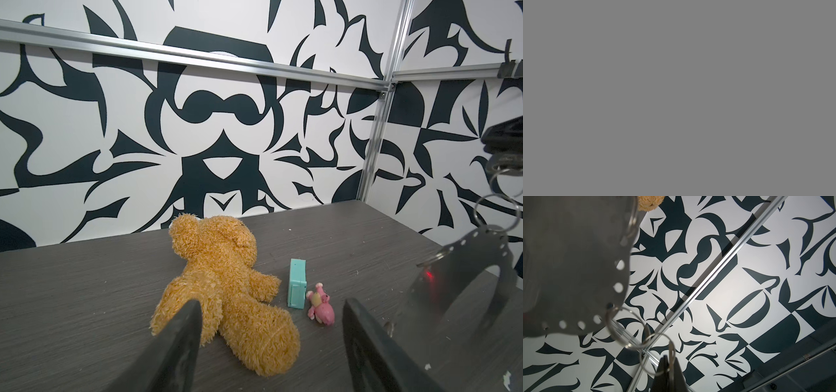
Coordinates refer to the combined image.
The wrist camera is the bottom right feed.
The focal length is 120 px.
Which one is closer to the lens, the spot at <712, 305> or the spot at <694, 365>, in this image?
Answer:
the spot at <712, 305>
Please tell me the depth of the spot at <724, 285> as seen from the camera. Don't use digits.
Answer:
sixty-two centimetres
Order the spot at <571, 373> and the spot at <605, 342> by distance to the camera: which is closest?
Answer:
the spot at <571, 373>
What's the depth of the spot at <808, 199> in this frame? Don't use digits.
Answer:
fifty-one centimetres
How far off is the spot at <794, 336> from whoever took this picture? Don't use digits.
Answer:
sixty-five centimetres
